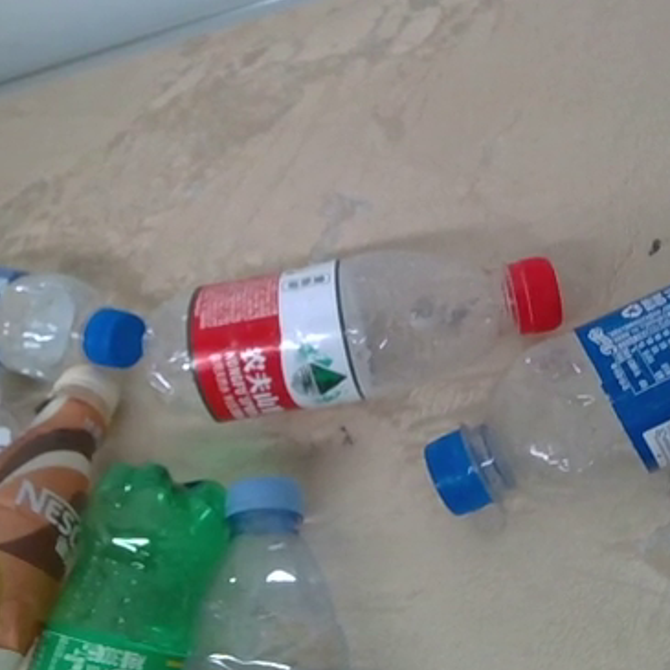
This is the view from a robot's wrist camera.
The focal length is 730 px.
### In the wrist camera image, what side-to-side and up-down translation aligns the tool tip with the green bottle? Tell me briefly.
I'd say 8.6 centimeters to the left and 15.9 centimeters down.

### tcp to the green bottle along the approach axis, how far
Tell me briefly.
10.5 centimeters forward.

